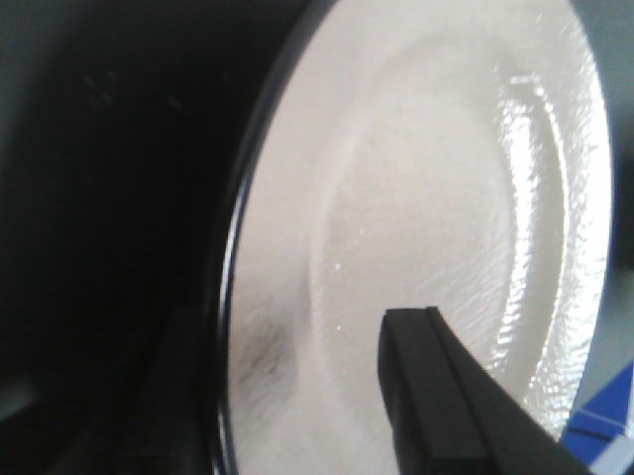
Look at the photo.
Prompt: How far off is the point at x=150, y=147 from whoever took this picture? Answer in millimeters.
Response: 125 millimeters.

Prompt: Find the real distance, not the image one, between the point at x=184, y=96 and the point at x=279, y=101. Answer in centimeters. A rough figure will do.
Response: 3 centimeters.

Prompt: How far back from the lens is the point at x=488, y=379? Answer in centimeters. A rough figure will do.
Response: 8 centimeters.

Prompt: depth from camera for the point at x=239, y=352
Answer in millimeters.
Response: 107 millimeters.

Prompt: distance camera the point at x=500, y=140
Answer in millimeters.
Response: 199 millimeters.

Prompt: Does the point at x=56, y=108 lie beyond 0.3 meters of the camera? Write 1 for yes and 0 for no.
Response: 0

